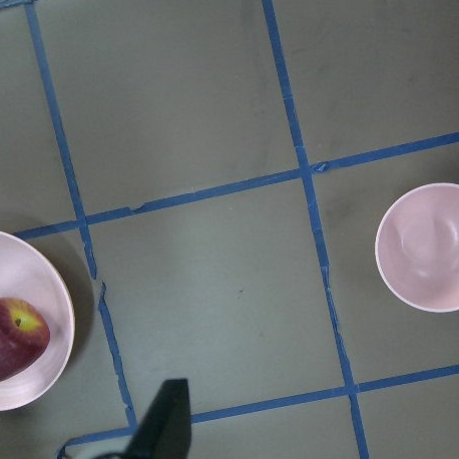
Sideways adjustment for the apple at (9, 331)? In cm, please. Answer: 27.8 to the left
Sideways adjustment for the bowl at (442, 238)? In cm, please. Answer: 13.3 to the right
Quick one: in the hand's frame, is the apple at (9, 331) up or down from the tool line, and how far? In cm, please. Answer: 7.3 down
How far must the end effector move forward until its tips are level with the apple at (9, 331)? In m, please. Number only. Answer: 0.260
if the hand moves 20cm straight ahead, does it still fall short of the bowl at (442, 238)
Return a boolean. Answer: true
